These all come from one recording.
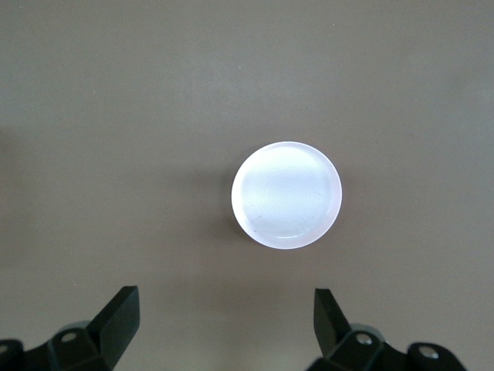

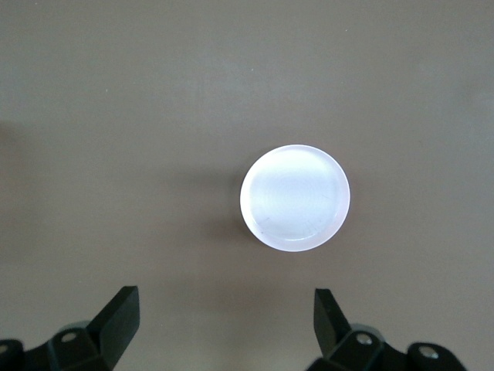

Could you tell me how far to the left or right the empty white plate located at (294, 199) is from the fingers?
right 9.4 cm
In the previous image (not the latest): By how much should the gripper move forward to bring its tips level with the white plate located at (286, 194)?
about 35.6 cm
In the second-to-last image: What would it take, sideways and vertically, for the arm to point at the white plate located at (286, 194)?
right 7.8 cm, then up 0.5 cm
